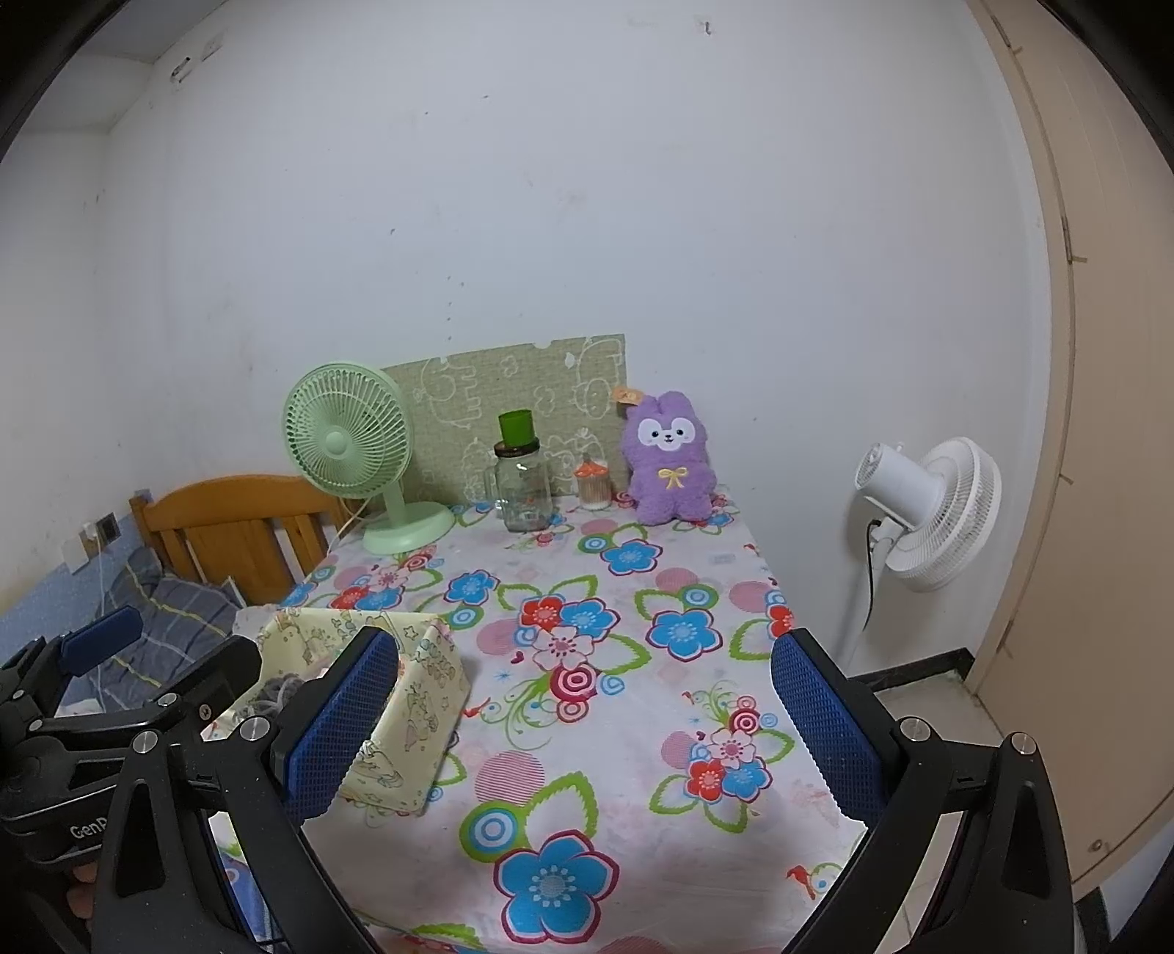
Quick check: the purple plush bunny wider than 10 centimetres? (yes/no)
Yes.
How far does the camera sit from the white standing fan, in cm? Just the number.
59.9
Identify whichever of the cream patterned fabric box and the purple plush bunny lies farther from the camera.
purple plush bunny
